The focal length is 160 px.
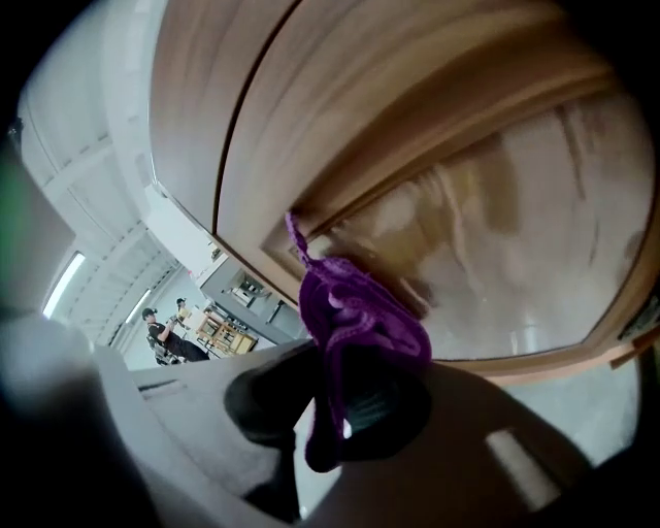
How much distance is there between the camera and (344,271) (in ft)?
0.338

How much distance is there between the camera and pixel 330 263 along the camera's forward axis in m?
0.103

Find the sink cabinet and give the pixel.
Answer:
(411,124)

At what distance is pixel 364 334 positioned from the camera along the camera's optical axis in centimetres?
9.3

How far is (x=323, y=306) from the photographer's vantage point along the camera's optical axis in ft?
0.347

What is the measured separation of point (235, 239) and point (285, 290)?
0.068 metres

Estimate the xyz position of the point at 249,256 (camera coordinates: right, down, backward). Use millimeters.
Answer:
(-73, -6, -130)

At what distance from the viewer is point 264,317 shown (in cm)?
76.4

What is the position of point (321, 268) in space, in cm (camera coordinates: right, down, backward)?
(-0.7, 0.4, -10.3)

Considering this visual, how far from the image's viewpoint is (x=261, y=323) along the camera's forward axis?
74.6 centimetres

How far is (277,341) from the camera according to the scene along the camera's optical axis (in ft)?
2.526

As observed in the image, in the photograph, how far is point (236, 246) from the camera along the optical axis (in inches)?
5.01
